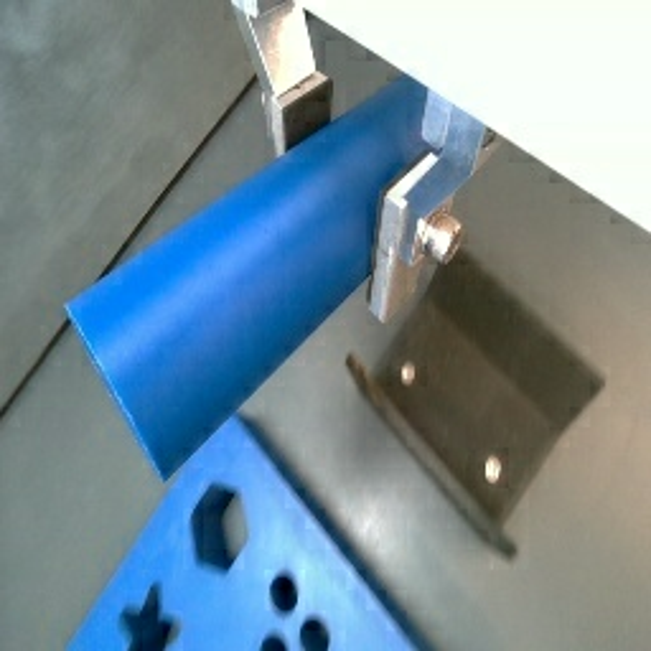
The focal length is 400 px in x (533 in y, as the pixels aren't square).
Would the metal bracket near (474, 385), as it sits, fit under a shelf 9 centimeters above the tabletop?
yes
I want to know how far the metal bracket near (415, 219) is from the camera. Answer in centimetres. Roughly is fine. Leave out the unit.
11
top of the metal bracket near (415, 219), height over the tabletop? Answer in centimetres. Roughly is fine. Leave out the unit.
22
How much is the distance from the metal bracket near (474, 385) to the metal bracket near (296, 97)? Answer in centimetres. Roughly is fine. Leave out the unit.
22
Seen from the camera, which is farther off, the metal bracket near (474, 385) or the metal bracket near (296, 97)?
metal bracket near (474, 385)
